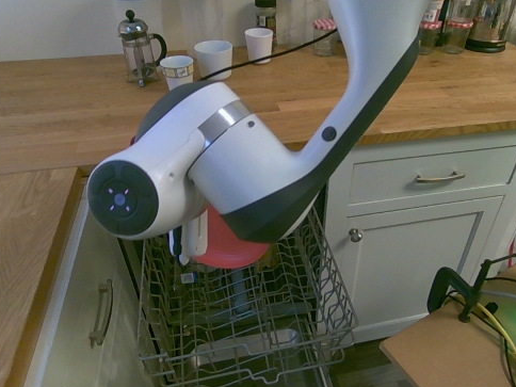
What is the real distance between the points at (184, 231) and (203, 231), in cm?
5.9
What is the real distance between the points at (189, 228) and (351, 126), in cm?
27.3
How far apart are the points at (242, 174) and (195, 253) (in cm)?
22.1
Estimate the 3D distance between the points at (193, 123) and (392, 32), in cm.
19.5
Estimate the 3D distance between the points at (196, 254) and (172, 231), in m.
0.061
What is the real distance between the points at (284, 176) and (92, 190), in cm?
17.7
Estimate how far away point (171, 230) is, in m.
0.555
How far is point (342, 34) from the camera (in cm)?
37.5
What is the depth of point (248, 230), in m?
0.405
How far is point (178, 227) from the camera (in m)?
0.538
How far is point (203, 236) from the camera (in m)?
0.612
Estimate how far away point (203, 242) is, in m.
0.614
